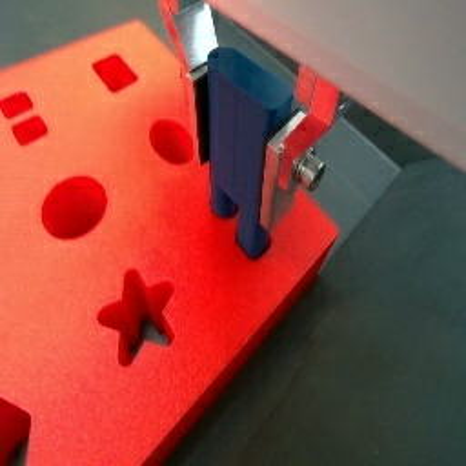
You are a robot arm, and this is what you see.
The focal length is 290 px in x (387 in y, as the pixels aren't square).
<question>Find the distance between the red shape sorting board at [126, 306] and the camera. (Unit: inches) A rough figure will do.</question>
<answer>6 inches</answer>
